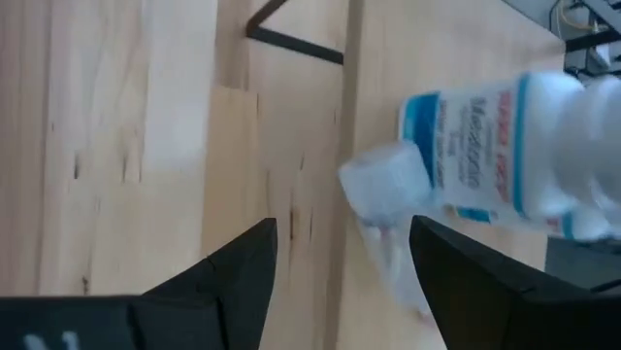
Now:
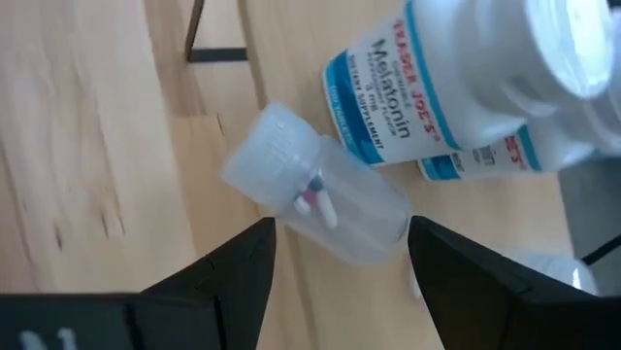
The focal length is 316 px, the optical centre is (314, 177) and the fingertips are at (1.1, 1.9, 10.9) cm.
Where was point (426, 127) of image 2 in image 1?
[498, 185]
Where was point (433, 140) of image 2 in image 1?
[500, 198]
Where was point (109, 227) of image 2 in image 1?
[127, 170]
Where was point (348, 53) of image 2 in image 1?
[440, 98]
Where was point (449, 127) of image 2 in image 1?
[522, 193]
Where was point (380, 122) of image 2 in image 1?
[452, 166]
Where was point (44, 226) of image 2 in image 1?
[66, 150]
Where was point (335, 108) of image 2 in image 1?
[405, 137]
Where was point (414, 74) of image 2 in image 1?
[507, 139]
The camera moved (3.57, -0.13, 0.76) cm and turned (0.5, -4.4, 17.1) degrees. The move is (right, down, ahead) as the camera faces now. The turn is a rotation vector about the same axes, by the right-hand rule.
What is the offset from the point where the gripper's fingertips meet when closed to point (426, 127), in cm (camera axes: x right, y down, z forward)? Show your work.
Same point in image 1: (498, 185)
Lens distortion: small
Corrected for the turn = (498, 185) rotated by (-0.5, 4.4, -17.1) degrees = (526, 127)
Parallax in x = 526 − 426 = 100 px
Pixels from centre = 526 − 314 = 212 px
Depth = (focal length × move right − pixels from centre × move ahead) / parallax = (316 × 3.57 − 212 × 0.76) / 100 = (1128.12 − 161.12) / 100 = 967 / 100 = 9.7 cm
Right of the camera = (x − centre x) × depth / focal length = (426 − 314) × 9.7 / 316 = 3.4 cm
Down from the camera = (y − centre y) × depth / focal length = (127 − 177) × 9.7 / 316 = -1.5 cm
From the fingertips = (right, down, depth) − fingertips = (3.4, -1.5, 9.7) − (1.1, 1.9, 10.9) = (2.3, -3.4, -1.2) cm
Is that point where the fingertips would close? no
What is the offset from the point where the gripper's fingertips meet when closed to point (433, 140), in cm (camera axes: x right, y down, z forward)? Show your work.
Same point in image 1: (500, 198)
Lens distortion: small
Corrected for the turn = (500, 198) rotated by (-0.5, 4.4, -17.1) degrees = (532, 140)
Parallax in x = 532 − 433 = 99 px
Pixels from centre = 532 − 314 = 218 px
Depth = (focal length × move right − pixels from centre × move ahead) / parallax = (316 × 3.57 − 218 × 0.76) / 99 = (1128.12 − 165.68) / 99 = 962.44 / 99 = 9.7 cm
Right of the camera = (x − centre x) × depth / focal length = (433 − 314) × 9.7 / 316 = 3.7 cm
Down from the camera = (y − centre y) × depth / focal length = (140 − 177) × 9.7 / 316 = -1.1 cm
From the fingertips = (right, down, depth) − fingertips = (3.7, -1.1, 9.7) − (1.1, 1.9, 10.9) = (2.6, -3.0, -1.2) cm
Is that point where the fingertips would close? no
